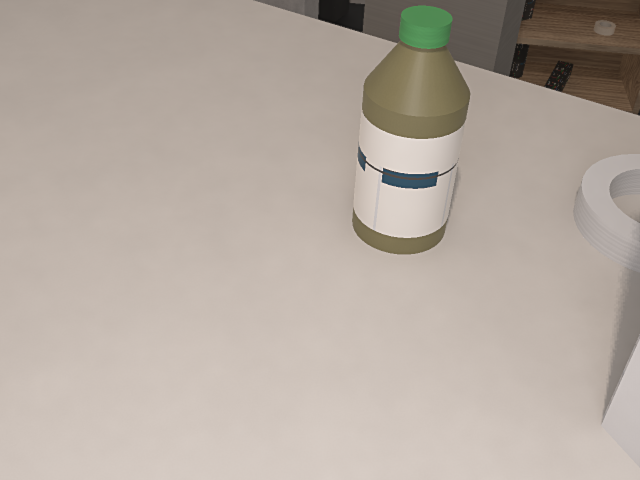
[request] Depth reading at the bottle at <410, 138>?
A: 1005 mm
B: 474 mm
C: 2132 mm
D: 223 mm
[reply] B
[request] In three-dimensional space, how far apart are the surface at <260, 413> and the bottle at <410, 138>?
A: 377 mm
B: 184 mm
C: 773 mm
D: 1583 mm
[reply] B
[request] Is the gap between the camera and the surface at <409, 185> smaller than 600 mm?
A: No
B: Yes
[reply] B
